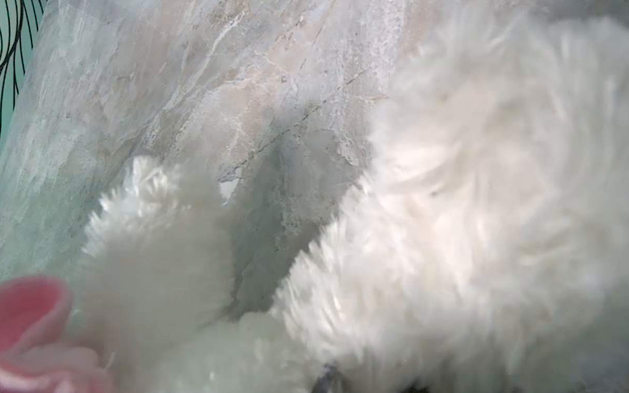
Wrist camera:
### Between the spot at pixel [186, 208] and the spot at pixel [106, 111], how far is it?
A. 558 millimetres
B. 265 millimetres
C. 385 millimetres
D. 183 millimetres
B

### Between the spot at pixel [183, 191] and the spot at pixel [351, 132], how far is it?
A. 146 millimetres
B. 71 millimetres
B

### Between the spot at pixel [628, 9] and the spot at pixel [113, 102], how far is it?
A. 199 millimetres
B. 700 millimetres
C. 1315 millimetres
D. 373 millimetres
D

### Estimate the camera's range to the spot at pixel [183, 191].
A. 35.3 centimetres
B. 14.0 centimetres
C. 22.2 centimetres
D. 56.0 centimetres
B

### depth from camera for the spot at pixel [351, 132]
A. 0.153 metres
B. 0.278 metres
A

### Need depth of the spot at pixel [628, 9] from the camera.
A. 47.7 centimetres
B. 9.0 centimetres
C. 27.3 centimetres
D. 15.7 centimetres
B

